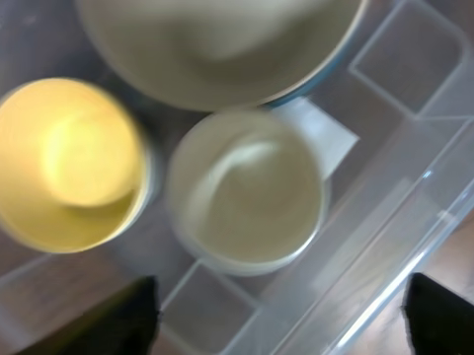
Query: How far in the gripper's pointing direction does the yellow bowl @ 60,169 lie beyond the fingertips? Round it.
Result: ~7 inches.
Query: Relative to my fingertips, how far to the side is the white bowl @ 216,54? Round it.
Result: Left 2 inches.
Query: To get my fingers lined up with the yellow bowl @ 60,169, which way and how far do I move sideways? Round it.
Result: Left 7 inches.
Query: Figure out the distance from the fingertips to the container @ 453,80. Round it.
Result: ~10 inches.
Query: How far ahead, along the approach direction, is the white bowl @ 216,54 from the gripper fingers? Round it.
Result: ~8 inches.
